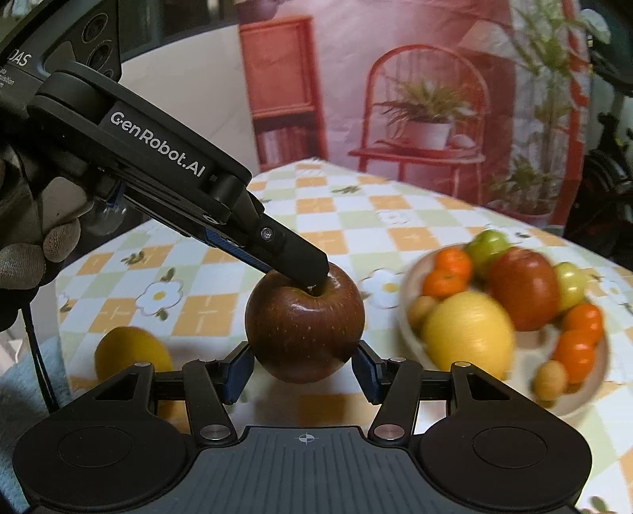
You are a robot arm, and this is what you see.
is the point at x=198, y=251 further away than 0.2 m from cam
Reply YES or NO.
YES
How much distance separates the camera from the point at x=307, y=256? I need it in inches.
around 4.8 in
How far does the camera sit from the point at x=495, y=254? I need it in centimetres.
around 21.7 cm
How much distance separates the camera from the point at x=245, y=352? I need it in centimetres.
around 12.0 cm
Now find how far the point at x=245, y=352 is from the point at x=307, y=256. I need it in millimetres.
around 48 mm
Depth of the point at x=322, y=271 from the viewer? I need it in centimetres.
around 11.9 cm
